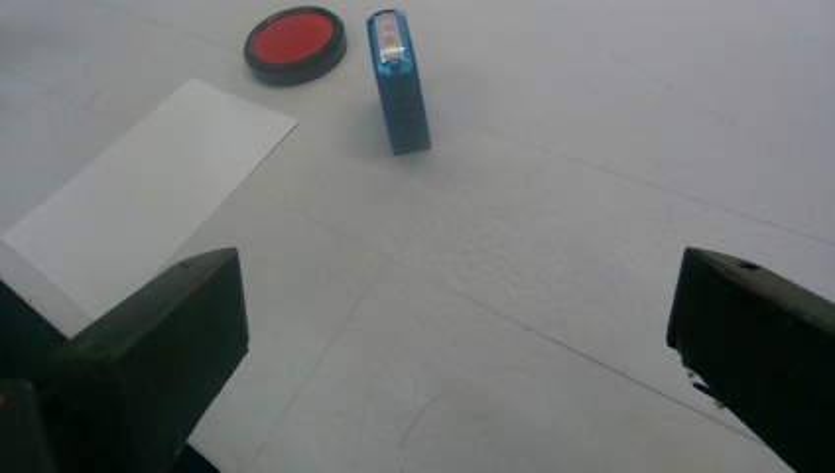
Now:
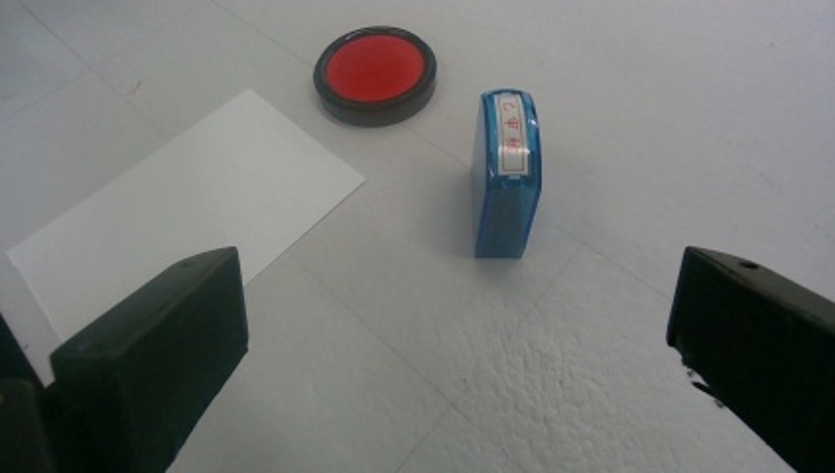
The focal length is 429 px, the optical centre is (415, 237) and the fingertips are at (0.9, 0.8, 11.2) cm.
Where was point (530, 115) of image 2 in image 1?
[402, 25]
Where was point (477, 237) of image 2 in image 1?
[389, 136]
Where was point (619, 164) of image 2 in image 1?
[500, 69]
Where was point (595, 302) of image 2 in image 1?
[493, 165]
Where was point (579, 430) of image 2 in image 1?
[492, 254]
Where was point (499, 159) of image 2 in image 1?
[382, 58]
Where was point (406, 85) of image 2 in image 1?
[321, 44]
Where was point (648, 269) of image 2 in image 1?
[533, 134]
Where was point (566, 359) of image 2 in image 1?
[475, 209]
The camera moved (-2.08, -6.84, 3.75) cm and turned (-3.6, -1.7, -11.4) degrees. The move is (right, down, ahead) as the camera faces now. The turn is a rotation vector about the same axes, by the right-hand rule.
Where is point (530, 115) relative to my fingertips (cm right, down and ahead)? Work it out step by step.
In image 1: (402, 25)
Lens distortion: small
Corrected for the turn = (402, 25) rotated by (3.6, 1.7, 11.4) degrees = (461, -7)
Disparity in y = -7 − 115 = -122 px
Pixels from centre = -7 − 237 = -244 px
Depth = (focal length × move down − pixels from centre × move ahead) / disparity = (429 × (-6.84) − (-244) × 3.75) / (-122) = (-2934.36 − (-915)) / (-122) = -2019.36 / (-122) = 16.6 cm
Right of the camera = (x − centre x) × depth / focal length = (530 − 415) × 16.6 / 429 = 4.4 cm
Down from the camera = (y − centre y) × depth / focal length = (115 − 237) × 16.6 / 429 = -4.7 cm
From the fingertips = (right, down, depth) − fingertips = (4.4, -4.7, 16.6) − (0.9, 0.8, 11.2) = (3.5, -5.5, 5.4) cm
Between the fingers? no
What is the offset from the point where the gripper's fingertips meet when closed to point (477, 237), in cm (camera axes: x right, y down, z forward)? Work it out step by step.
In image 1: (389, 136)
Lens distortion: small
Corrected for the turn = (389, 136) rotated by (3.6, 1.7, 11.4) degrees = (425, 105)
Disparity in y = 105 − 237 = -132 px
Pixels from centre = 105 − 237 = -132 px
Depth = (focal length × move down − pixels from centre × move ahead) / disparity = (429 × (-6.84) − (-132) × 3.75) / (-132) = (-2934.36 − (-495)) / (-132) = -2439.36 / (-132) = 18.5 cm
Right of the camera = (x − centre x) × depth / focal length = (477 − 415) × 18.5 / 429 = 2.7 cm
Down from the camera = (y − centre y) × depth / focal length = (237 − 237) × 18.5 / 429 = 0.0 cm
From the fingertips = (right, down, depth) − fingertips = (2.7, 0.0, 18.5) − (0.9, 0.8, 11.2) = (1.8, -0.8, 7.3) cm
Between the fingers? no
